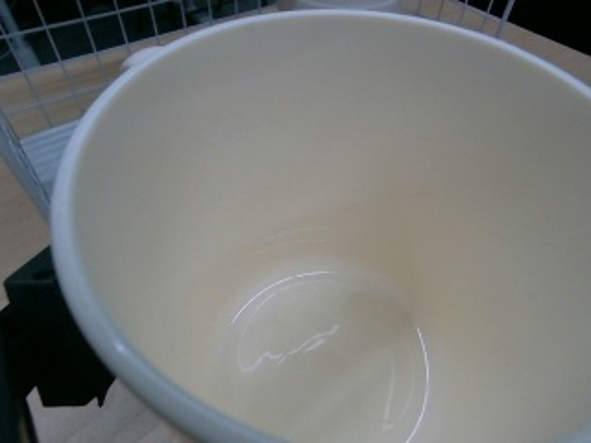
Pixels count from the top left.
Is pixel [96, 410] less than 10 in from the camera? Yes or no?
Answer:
Yes
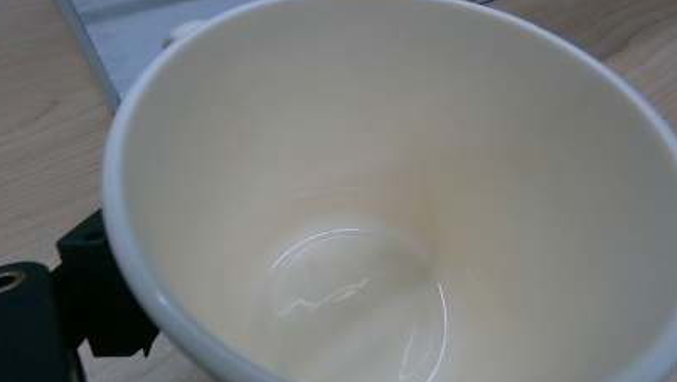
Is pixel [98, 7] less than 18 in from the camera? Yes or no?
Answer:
Yes
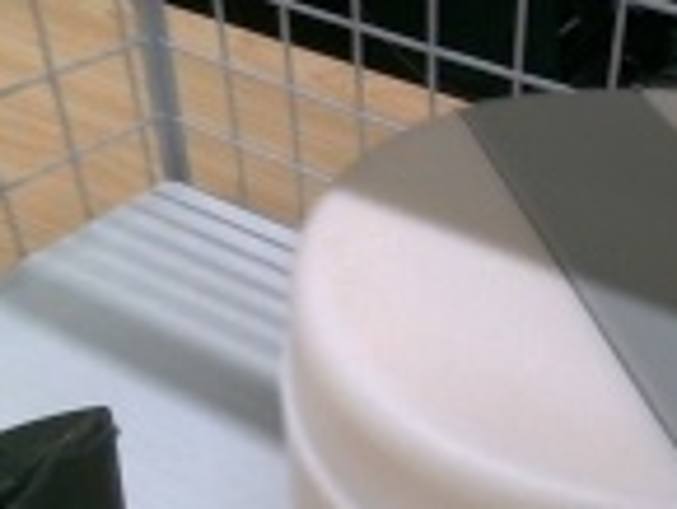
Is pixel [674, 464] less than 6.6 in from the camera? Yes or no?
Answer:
Yes
